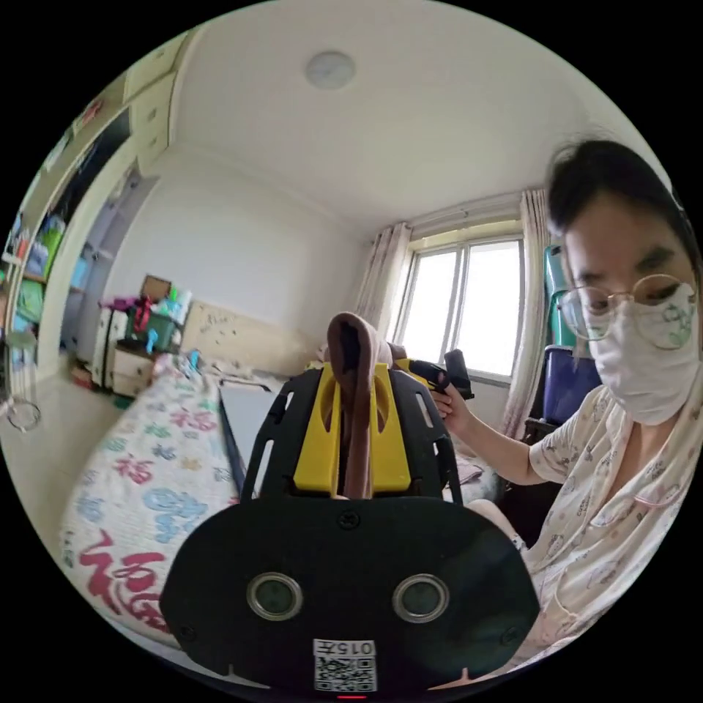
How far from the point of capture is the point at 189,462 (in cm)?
67.6

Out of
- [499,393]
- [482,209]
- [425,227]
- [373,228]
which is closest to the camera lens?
[499,393]

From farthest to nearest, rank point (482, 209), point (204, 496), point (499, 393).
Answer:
point (482, 209)
point (499, 393)
point (204, 496)

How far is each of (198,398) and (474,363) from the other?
3172mm

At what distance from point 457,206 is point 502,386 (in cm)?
303.3

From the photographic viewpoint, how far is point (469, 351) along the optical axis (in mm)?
2644

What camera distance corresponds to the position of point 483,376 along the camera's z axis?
7.210 feet

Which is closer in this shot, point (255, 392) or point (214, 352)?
point (255, 392)

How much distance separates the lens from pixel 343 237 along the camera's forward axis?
402.7 cm

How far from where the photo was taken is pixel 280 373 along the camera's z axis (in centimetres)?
349.9

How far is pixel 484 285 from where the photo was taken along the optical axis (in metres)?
2.627

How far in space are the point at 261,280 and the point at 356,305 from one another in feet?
6.193

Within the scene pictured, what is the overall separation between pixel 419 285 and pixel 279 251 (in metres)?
2.668

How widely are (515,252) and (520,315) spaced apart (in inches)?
42.48

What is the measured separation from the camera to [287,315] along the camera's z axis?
3.586 meters

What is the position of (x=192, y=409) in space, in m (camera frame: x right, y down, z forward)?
(-1.155, 0.359, 1.186)

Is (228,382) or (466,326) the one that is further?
(466,326)

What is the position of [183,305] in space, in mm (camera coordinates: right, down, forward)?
(-2528, -798, 2371)

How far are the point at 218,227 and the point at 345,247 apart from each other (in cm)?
258.6

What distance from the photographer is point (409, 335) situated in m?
3.602

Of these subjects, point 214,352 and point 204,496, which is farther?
point 214,352

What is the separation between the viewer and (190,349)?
8.243 ft

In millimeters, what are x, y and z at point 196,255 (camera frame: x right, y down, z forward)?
(-2515, -1666, 2464)
